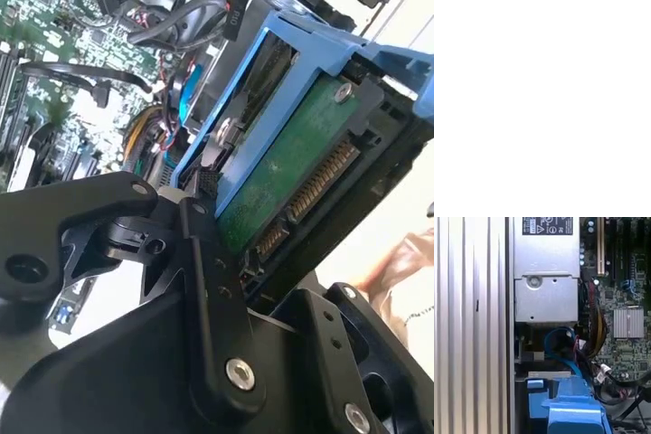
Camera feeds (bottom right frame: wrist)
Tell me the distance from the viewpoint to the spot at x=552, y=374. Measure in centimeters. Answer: approximately 29.7 cm
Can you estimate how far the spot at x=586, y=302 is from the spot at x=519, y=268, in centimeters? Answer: approximately 13.9 cm
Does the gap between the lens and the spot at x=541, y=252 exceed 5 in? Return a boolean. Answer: true
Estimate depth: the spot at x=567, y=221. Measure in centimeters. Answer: approximately 29.6 cm
